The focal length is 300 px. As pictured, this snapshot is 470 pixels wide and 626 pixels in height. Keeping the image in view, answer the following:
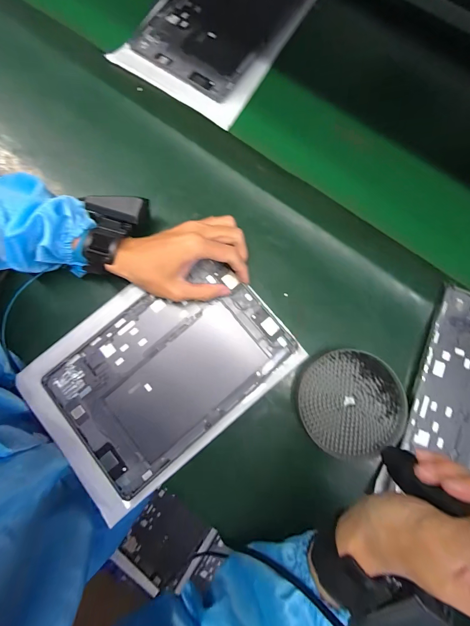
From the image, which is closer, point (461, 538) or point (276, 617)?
point (461, 538)

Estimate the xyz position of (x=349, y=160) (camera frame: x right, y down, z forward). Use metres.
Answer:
(0.155, -0.211, 0.407)

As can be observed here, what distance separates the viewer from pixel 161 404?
35.6cm

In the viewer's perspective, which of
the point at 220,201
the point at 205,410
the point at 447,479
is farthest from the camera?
the point at 220,201

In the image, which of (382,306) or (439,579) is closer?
(439,579)

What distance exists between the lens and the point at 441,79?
0.438 meters

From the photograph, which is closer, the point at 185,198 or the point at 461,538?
the point at 461,538

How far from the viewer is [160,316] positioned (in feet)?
1.189

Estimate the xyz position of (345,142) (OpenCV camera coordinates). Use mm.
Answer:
(151, -237, 405)

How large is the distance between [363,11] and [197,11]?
24.5 centimetres

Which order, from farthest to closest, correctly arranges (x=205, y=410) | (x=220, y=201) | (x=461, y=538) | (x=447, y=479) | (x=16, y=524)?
(x=220, y=201) → (x=205, y=410) → (x=16, y=524) → (x=447, y=479) → (x=461, y=538)

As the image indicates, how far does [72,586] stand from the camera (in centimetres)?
23.2

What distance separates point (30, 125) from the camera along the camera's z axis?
0.401 meters

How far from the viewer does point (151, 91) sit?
38.5 cm

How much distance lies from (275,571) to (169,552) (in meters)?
0.660

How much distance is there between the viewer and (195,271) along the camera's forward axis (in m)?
0.366

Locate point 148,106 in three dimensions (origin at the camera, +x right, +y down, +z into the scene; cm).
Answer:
(-12.1, -28.8, 38.6)

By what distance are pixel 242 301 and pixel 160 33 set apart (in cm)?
41.8

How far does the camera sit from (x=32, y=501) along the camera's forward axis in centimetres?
27.8

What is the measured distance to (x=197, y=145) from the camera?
37.9 cm

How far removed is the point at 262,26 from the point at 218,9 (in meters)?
0.076

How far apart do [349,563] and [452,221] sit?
0.378 m

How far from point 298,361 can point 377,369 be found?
86 millimetres
